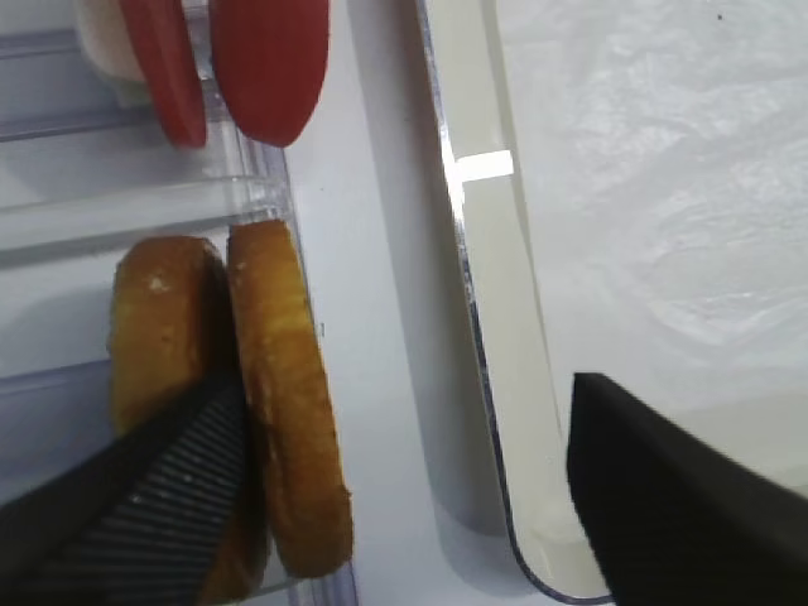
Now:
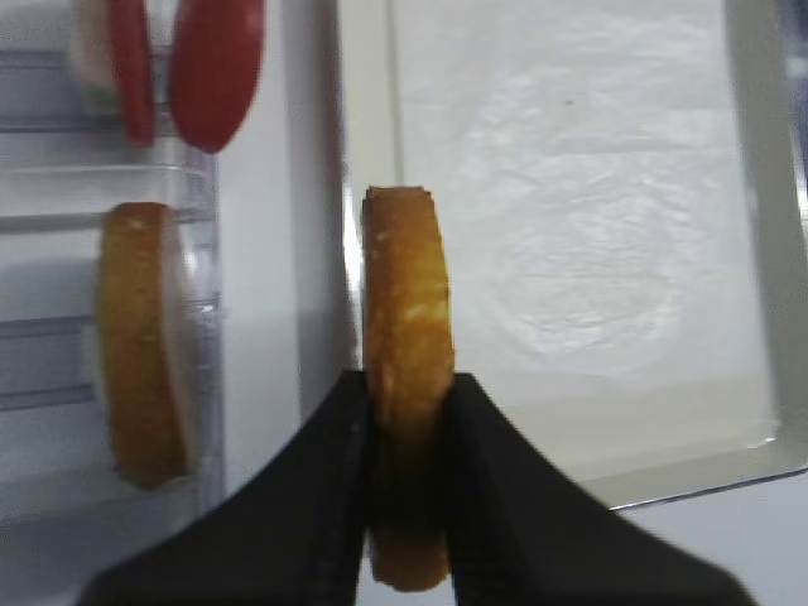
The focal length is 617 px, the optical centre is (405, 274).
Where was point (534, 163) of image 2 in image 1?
[681, 103]
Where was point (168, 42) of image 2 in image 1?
[205, 2]
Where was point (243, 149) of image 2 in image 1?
[311, 129]
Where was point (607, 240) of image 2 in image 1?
[782, 194]
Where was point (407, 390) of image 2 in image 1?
moved
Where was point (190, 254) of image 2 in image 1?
hidden
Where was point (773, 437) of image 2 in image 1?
out of view
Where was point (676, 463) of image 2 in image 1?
out of view
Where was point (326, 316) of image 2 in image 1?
[434, 329]
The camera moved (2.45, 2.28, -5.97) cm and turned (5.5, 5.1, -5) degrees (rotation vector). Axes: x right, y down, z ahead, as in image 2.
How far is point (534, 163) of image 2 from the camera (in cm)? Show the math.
Match in image 1: (681, 103)
Lens distortion: small
With the camera's turn undone = (681, 103) rotated by (-5.5, -5.1, 5) degrees = (623, 191)
Shift in x = 623 - 534 = 89 px
Pixels from centre = 623 - 405 = 218 px
Depth = (focal length * move right - pixels from centre * move ahead) / shift = (617 * 2.45 - 218 * (-5.97)) / 89 = (1511.65 - (-1301.46)) / 89 = 2813.11 / 89 = 31.6 cm
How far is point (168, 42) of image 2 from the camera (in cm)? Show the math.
Match in image 1: (205, 2)
Lens distortion: small
With the camera's turn undone = (205, 2) rotated by (-5.5, -5.1, 5) degrees = (174, 44)
Shift in x = 174 - 168 = 6 px, too small to triangulate
Depth by eye ~ 27.9 cm
